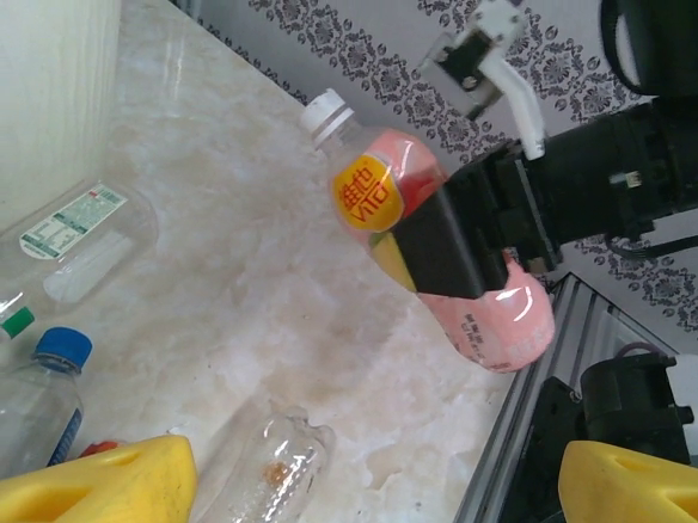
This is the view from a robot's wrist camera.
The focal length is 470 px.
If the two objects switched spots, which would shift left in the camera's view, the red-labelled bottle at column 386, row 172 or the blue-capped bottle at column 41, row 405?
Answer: the red-labelled bottle
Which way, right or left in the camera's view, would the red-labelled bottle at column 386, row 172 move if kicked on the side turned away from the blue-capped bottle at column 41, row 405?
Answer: left
